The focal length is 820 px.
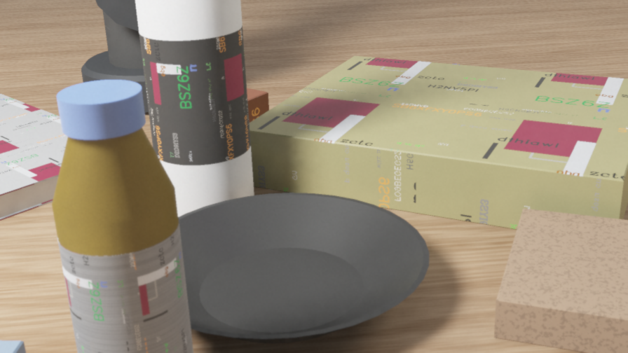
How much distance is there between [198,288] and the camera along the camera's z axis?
1.386 feet

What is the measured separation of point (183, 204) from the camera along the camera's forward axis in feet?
1.627

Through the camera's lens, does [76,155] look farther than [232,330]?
No

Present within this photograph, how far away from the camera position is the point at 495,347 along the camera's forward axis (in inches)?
14.75

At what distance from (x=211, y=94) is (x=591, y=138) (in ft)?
0.761

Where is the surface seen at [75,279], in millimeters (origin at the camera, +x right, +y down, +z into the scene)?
(-89, 39, 306)

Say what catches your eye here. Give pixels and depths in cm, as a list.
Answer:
- plate (296, 265): 44.3 cm
- box (451, 141): 50.6 cm
- bottle (118, 226): 29.3 cm

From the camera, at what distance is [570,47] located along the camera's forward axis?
0.857m

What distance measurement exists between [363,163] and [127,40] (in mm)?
290

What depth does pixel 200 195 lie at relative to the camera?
49.1 centimetres

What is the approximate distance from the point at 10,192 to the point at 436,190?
26.7 centimetres

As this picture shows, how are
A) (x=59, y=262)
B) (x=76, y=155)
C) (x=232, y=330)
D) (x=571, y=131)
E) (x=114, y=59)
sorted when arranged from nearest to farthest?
1. (x=76, y=155)
2. (x=232, y=330)
3. (x=59, y=262)
4. (x=571, y=131)
5. (x=114, y=59)

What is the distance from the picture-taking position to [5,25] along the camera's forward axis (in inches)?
41.69

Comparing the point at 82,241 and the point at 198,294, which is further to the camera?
the point at 198,294

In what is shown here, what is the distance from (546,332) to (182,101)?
0.768 feet

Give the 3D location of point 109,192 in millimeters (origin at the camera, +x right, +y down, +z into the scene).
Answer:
(-73, 6, 291)

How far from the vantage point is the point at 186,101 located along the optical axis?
1.537ft

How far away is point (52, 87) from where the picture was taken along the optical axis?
78.8cm
